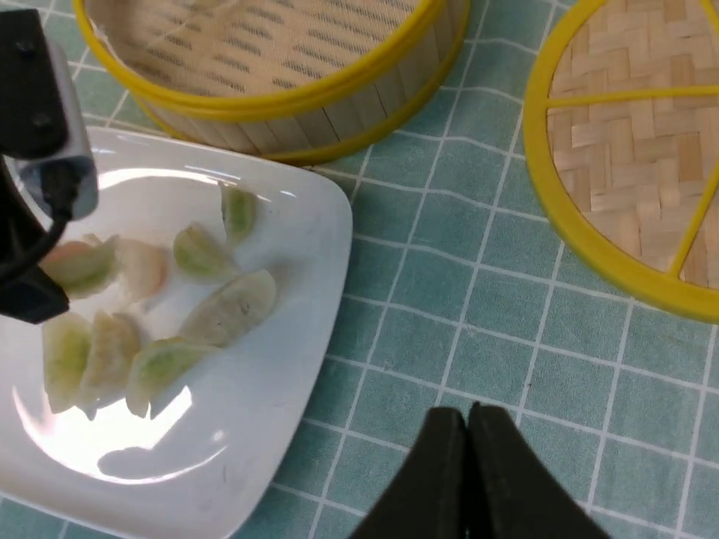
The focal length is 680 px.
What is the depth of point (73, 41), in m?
0.525
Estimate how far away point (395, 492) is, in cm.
8.6
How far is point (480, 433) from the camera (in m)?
0.102
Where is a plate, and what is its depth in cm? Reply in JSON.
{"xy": [163, 476], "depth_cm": 40.6}
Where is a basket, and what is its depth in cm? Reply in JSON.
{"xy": [273, 68], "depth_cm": 45.3}
